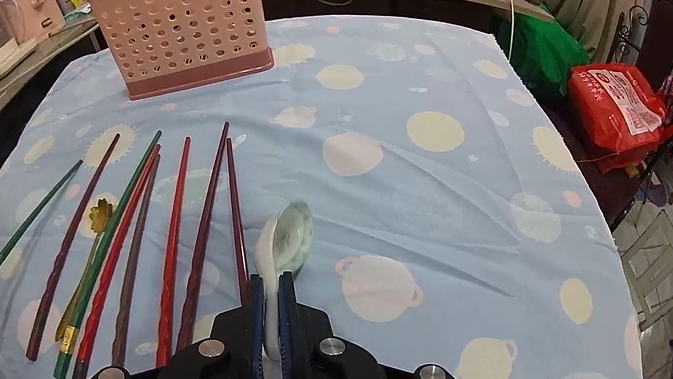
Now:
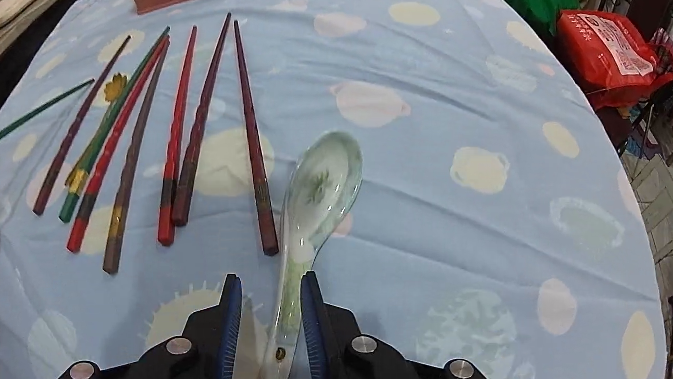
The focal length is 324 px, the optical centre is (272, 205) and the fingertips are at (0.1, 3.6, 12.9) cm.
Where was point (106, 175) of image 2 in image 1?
[95, 345]
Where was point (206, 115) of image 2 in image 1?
[198, 286]
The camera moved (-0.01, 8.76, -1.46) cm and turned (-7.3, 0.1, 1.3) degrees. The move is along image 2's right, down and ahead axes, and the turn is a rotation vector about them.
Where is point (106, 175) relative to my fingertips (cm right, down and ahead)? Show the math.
Same point in image 1: (95, 345)
Lens distortion: too large to triangulate
Estimated depth ≈ 20.0 cm
Right of the camera ≈ -11.4 cm
Down from the camera ≈ -2.0 cm
From the fingertips = (right, down, depth) − fingertips = (-11.4, -2.0, 20.0) − (0.1, 3.6, 12.9) = (-11.5, -5.6, 7.1) cm
Between the fingers? no
